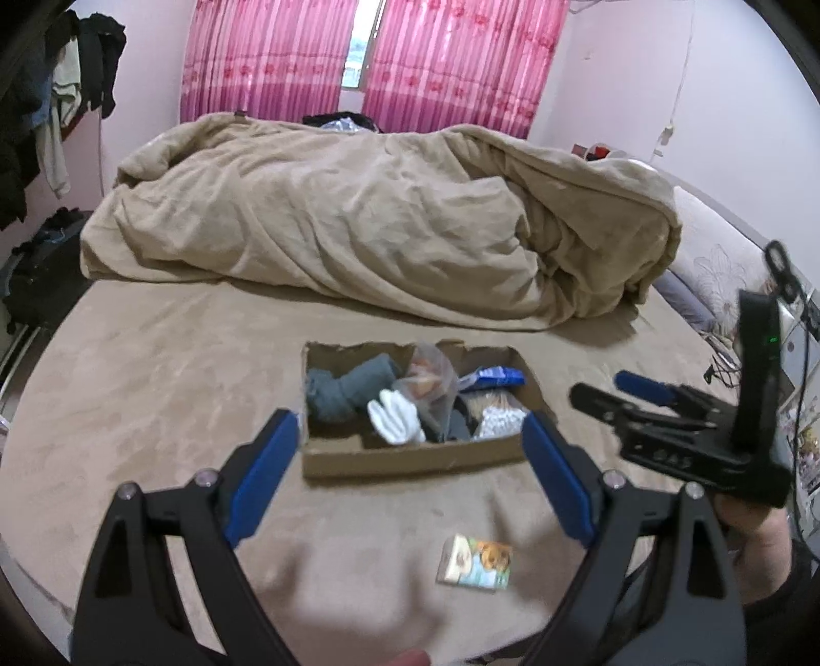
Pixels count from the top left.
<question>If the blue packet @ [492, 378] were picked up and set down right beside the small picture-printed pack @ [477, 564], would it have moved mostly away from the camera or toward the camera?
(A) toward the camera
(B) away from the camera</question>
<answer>(A)</answer>
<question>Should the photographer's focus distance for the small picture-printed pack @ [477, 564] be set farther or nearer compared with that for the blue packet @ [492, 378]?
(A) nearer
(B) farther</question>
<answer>(A)</answer>
